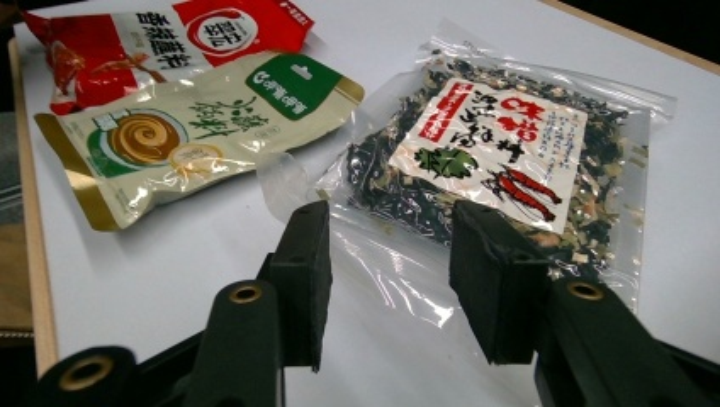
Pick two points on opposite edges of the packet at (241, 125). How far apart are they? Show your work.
Actual size ≈ 18.0 cm
Opposite edges: (69, 174), (363, 91)
Apparent size = √((363 − 69)² + (174 − 91)²) = 305 px
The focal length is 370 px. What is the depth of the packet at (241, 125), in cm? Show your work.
Distance from the camera = focal length × actual size ÷ apparent size = 370 × 18.0 ÷ 305 = 21.8 cm
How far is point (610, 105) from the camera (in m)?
0.263
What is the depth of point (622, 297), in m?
0.169
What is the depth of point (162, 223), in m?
0.203
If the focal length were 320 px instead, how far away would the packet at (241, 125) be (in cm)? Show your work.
Distance from the camera = focal length × actual size ÷ apparent size = 320 × 18.0 ÷ 305 = 18.9 cm
